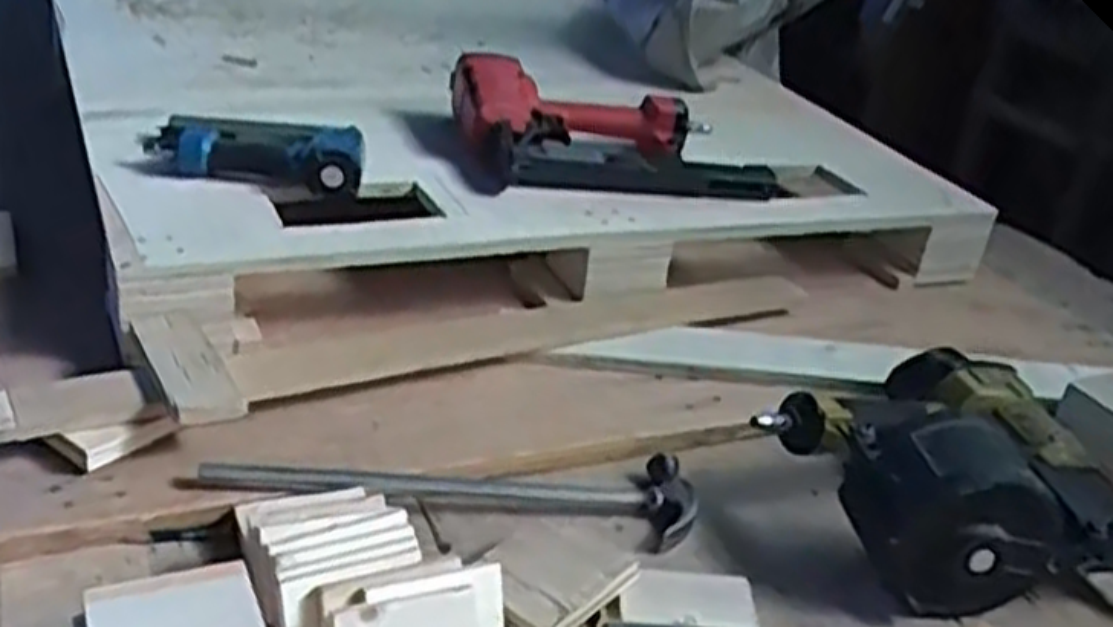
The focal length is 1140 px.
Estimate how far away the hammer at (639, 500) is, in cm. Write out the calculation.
Edge pixels: (201, 484), (678, 475)
Physical size parallel to the image plane ≈ 34.7 cm
Apparent size = √((678 − 201)² + (484 − 475)²) = 477 px
Distance = focal length × physical size / apparent size = 1140 × 34.7 / 477 = 82.9 cm
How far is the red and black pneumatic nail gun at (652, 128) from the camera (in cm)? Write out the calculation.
Edge pixels: (451, 107), (782, 190)
Physical size parallel to the image plane ≈ 37.3 cm
Apparent size = √((782 − 451)² + (190 − 107)²) = 341 px
Distance = focal length × physical size / apparent size = 1140 × 37.3 / 341 = 124.7 cm
